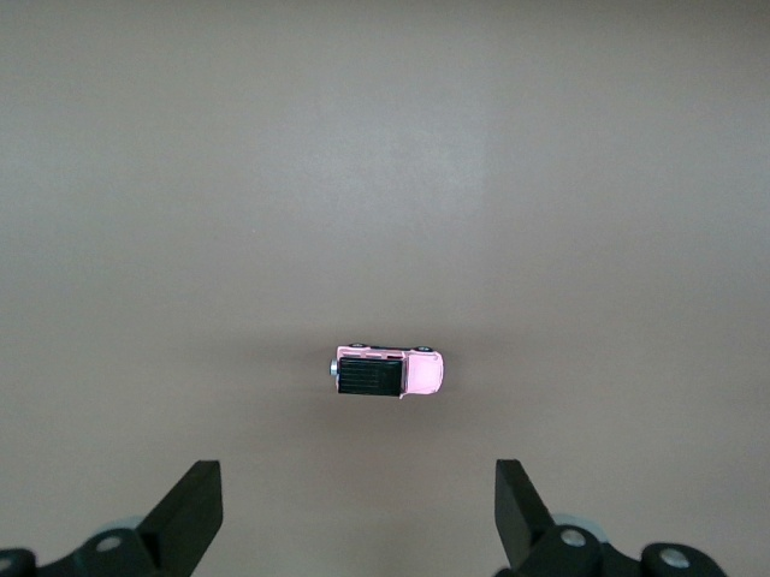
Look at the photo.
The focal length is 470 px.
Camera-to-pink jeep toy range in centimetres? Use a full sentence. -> Judging by eye, the pink jeep toy is 52.3 cm from the camera.
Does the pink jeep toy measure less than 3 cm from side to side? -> No
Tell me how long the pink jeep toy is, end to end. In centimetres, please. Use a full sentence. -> The true length of the pink jeep toy, not its pixel size, is 12.9 cm.
